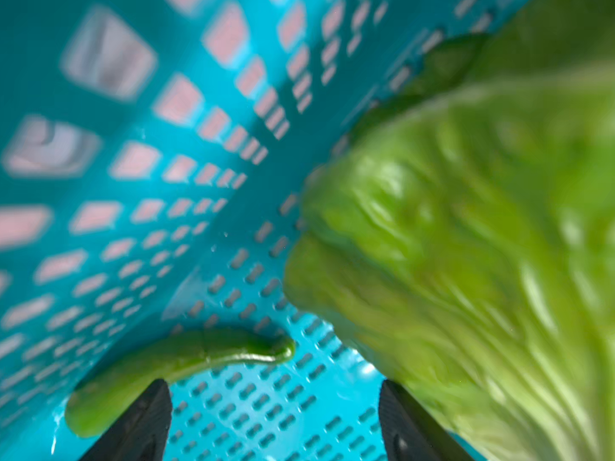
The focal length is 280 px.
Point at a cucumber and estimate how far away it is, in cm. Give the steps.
Position in the image: (173, 369)
Edge pixels: (64, 412), (260, 335)
Size in pixels = √((260 - 64)² + (412 - 335)²) = 211 px
Actual size ≈ 10.0 cm
Depth = focal length · actual size / size in pixels = 280 · 10.0 / 211 = 13.3 cm
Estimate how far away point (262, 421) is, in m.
0.15
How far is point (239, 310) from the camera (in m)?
0.13
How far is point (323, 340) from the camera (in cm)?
13.6
